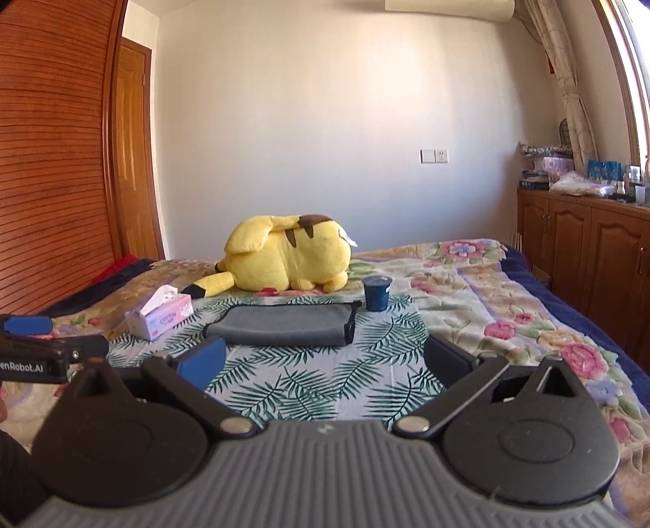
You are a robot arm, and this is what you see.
the spot at (328, 22) z-depth (mm)	1474
the spot at (239, 254) depth from viewpoint (mm)	844
the spot at (98, 232) distance from viewpoint (mm)	876
estimated depth of the spot at (121, 404) (mm)	54
the spot at (457, 308) or the spot at (159, 211) farther away	spot at (159, 211)
the spot at (248, 36) depth value (mm)	1544
Euclidean the spot at (248, 36)–the spot at (328, 22) (mm)	549
est. distance the spot at (98, 232) to the spot at (121, 404) (mm)	1159
